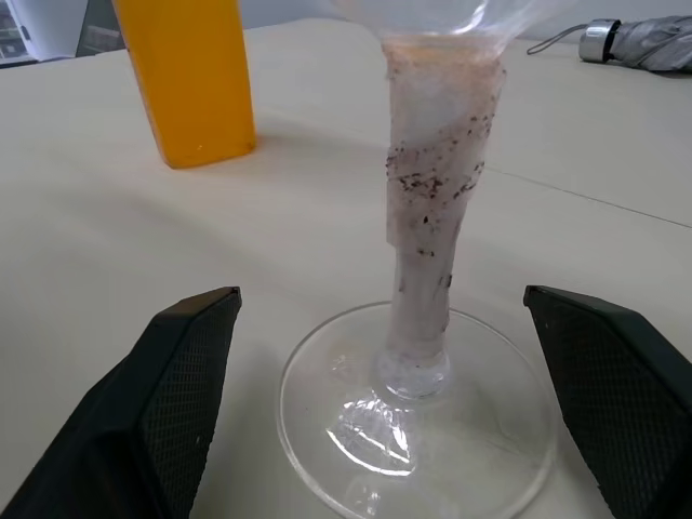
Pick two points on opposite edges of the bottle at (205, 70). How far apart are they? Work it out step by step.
True span: about 5.5 cm
Endpoints: (139, 87), (245, 61)
Apparent span = sqrt((245 - 139)^2 + (87 - 61)^2) = 109 px
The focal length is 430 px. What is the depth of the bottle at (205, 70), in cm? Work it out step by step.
Distance from the camera = focal length * true span / apparent span = 430 * 5.5 / 109 = 21.7 cm
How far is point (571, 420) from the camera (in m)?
0.088
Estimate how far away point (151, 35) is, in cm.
20.0
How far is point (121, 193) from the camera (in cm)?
21.6
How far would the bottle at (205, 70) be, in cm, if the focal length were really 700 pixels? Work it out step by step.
Distance from the camera = focal length * true span / apparent span = 700 * 5.5 / 109 = 35.3 cm
